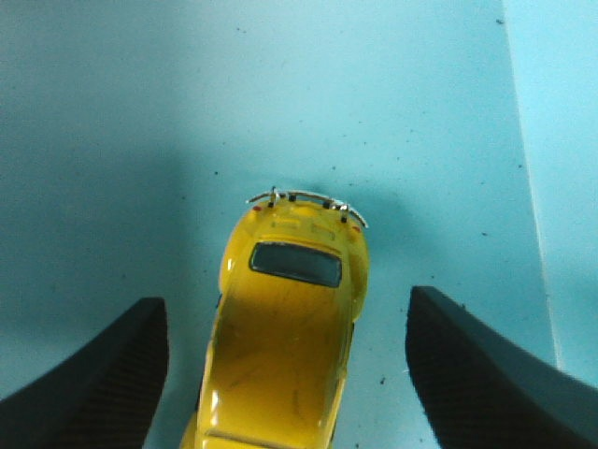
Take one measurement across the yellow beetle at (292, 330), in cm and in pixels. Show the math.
Real size: about 3.8 cm
Opposite edges: (216, 313), (349, 343)
Size in the image = sqrt((349 - 216)^2 + (343 - 313)^2) = 136 px
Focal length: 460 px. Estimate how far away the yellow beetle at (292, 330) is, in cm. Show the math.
Distance = focal length * real size / size in the image = 460 * 3.8 / 136 = 12.9 cm
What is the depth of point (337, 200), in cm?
17.4
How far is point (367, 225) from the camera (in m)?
0.171
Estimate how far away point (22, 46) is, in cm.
18.5
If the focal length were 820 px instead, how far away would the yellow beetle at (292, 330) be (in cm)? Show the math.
Distance = focal length * real size / size in the image = 820 * 3.8 / 136 = 22.9 cm
